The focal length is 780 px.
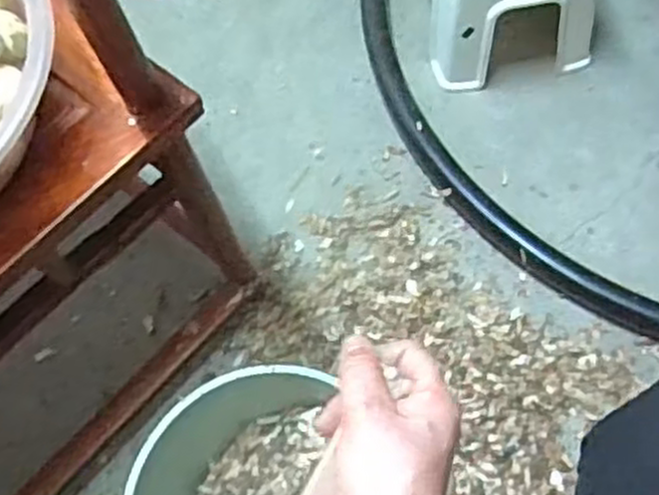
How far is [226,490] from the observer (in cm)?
74.4

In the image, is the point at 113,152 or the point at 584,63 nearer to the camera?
the point at 113,152

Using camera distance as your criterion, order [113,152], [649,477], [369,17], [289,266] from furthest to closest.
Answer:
[369,17]
[289,266]
[113,152]
[649,477]

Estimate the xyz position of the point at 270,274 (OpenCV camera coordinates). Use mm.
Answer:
(-72, 33, 980)

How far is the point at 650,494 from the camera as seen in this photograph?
0.385 m

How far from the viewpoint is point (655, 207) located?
3.186 ft

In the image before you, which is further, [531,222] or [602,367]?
[531,222]

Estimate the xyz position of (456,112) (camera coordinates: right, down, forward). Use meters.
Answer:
(0.174, -0.185, 1.058)

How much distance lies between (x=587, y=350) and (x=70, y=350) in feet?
2.003

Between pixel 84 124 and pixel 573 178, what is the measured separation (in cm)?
64.1

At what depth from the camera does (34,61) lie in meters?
0.537

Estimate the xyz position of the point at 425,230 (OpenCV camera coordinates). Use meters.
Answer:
(0.122, -0.021, 0.981)

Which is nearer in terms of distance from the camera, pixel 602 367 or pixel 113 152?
pixel 113 152

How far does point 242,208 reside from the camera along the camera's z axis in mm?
1030

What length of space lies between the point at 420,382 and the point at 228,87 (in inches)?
31.53

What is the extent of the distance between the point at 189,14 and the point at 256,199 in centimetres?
35.8

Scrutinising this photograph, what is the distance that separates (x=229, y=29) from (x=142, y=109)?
60.7cm

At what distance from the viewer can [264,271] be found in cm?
98.2

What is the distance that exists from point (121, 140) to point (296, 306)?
0.389 m

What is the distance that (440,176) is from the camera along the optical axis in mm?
999

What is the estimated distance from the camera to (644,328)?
90.8cm

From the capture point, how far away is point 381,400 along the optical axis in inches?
15.69

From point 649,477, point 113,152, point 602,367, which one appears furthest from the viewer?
point 602,367
